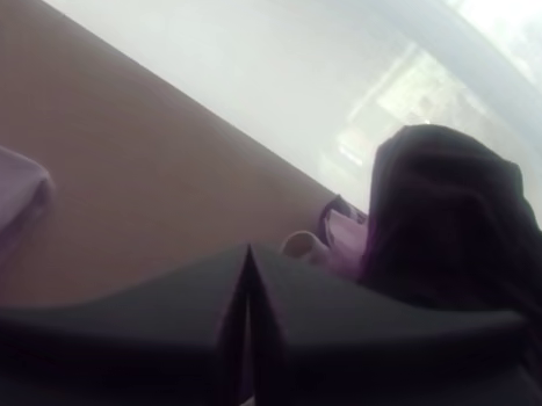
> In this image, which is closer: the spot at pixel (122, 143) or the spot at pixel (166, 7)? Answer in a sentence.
Out of the spot at pixel (122, 143) and the spot at pixel (166, 7), closest to the camera is the spot at pixel (122, 143).
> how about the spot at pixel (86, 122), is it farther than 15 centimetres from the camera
Yep.
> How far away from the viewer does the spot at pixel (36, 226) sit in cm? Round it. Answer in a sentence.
Looking through the camera, the spot at pixel (36, 226) is about 26 centimetres away.
